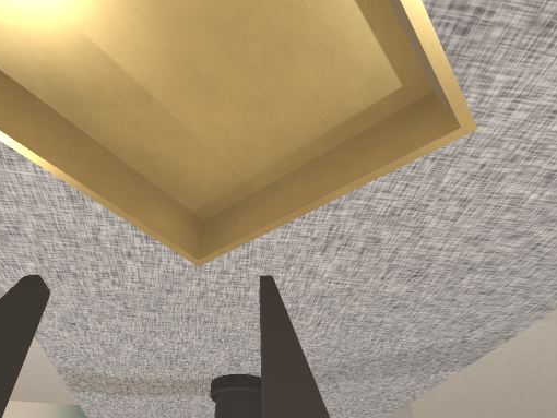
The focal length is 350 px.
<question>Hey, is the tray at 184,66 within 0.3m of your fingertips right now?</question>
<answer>Yes.</answer>
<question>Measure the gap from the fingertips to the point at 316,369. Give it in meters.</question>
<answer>0.438</answer>
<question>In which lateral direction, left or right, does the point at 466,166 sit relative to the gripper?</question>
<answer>right</answer>
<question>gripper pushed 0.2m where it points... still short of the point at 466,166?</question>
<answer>No.</answer>
